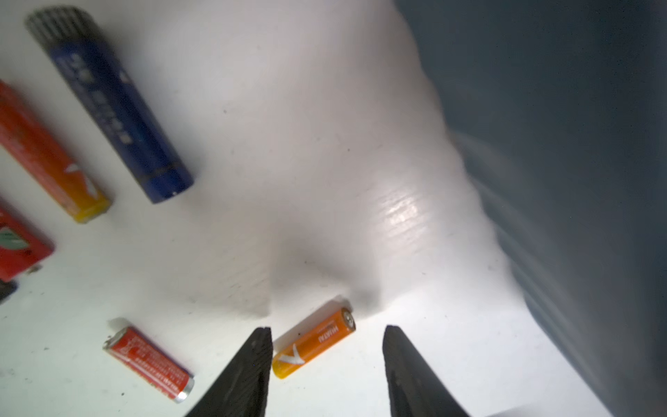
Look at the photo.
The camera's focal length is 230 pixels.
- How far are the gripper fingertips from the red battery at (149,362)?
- 83 millimeters
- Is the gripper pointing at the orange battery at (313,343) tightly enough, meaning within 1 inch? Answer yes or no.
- Yes
